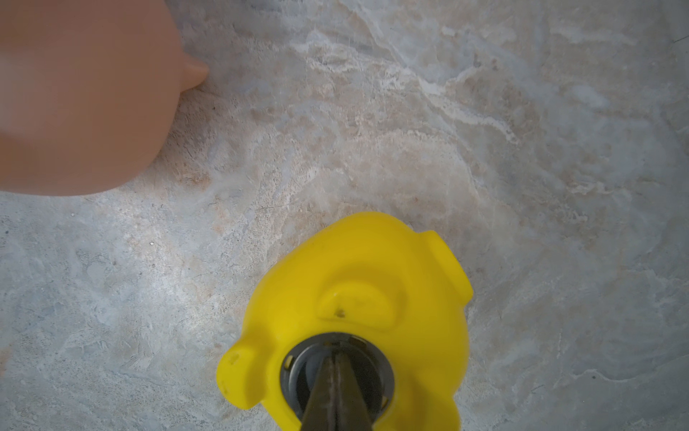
<question>What distance separates the spot at (192, 109) from the camera in metres? Format: JSON</question>
<answer>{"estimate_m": 0.174}</answer>
<question>More than 0.1 m between the camera and the spot at (571, 319)? Format: JSON</question>
<answer>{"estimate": true}</answer>
<question>How much distance separates the camera from the spot at (227, 366) in metres? Format: JSON</question>
<answer>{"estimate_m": 0.093}</answer>
<question>What's the z-distance of the spot at (500, 53) from the camera in metres? Format: JSON</question>
<answer>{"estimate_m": 0.198}</answer>
<question>What's the range from the camera to the spot at (407, 224) in metres? Format: JSON</question>
<answer>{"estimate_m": 0.197}</answer>
<question>What distance is there between the spot at (189, 388) and the spot at (192, 109) in metres? Format: JSON</question>
<answer>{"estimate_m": 0.197}</answer>
